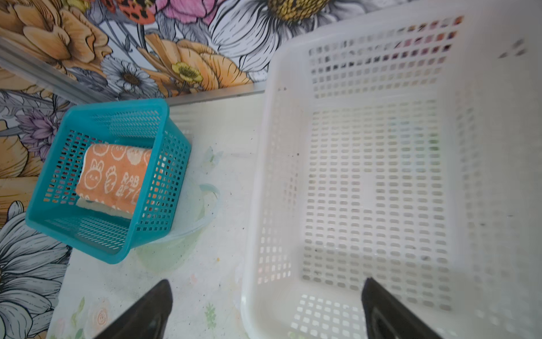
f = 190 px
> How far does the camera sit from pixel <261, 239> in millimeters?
approximately 232 millimeters
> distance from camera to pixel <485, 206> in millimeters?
approximately 236 millimeters
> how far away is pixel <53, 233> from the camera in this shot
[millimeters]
approximately 350 millimeters
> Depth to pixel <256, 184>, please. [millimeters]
approximately 234 millimeters
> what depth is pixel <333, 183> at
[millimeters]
approximately 304 millimeters
